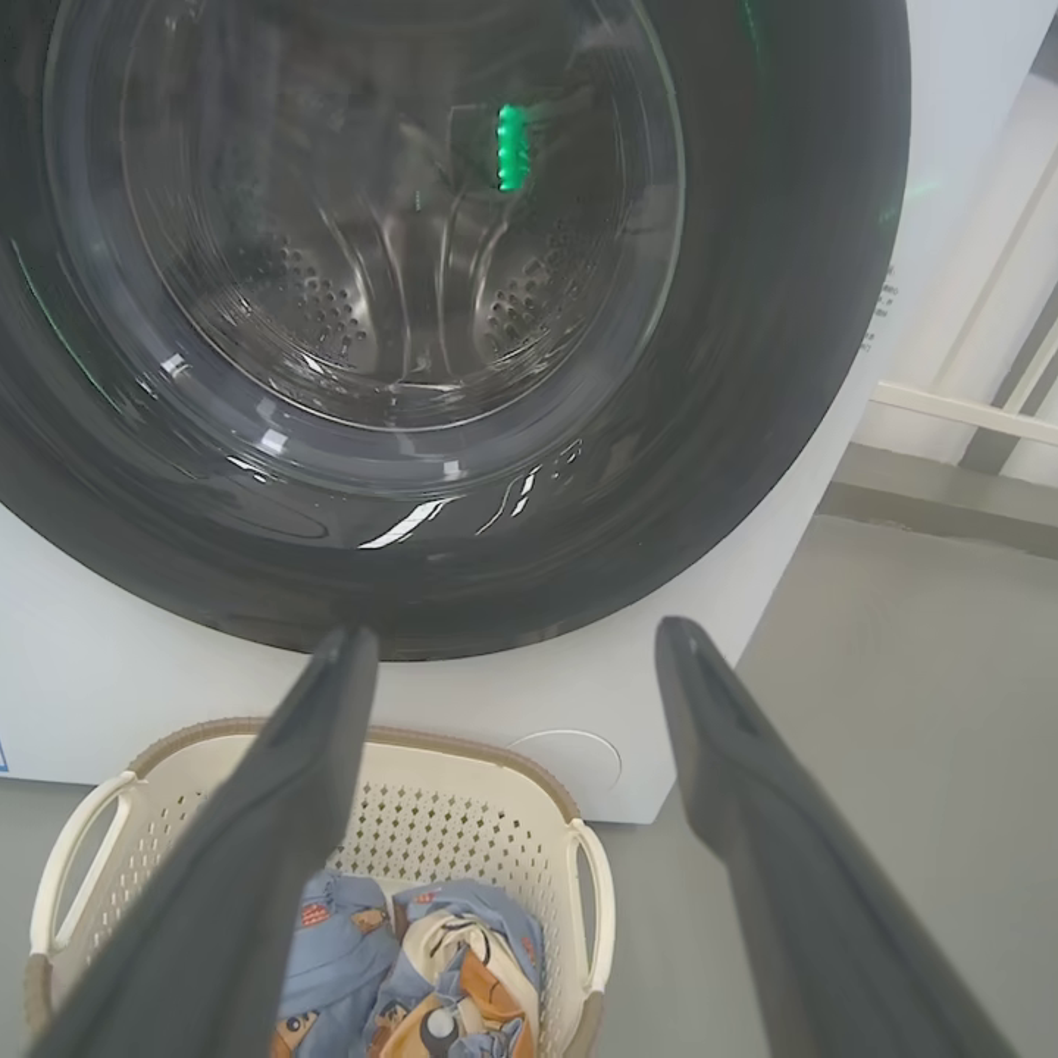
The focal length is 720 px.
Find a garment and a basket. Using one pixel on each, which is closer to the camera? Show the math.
Garment: at (460, 994), depth ≈ 41.7 cm
Basket: at (460, 813), depth ≈ 53.4 cm
Comparison: 41.7 < 53.4
Closer: garment
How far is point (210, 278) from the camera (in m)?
0.385
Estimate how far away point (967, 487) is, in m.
1.542
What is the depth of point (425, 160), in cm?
36.7
